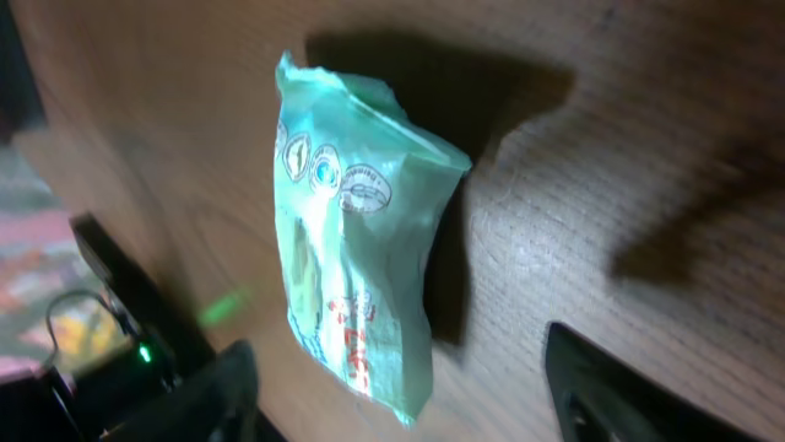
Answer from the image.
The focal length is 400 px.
In the eye-in-hand camera, the up/down gap between the gripper's aim and the mint wipes packet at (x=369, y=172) is 3.9 cm up.
The remaining forward travel before the fingers are even with the mint wipes packet is 2.7 cm.
The left/right displacement of the mint wipes packet relative to the tool tip is 0.5 cm left.
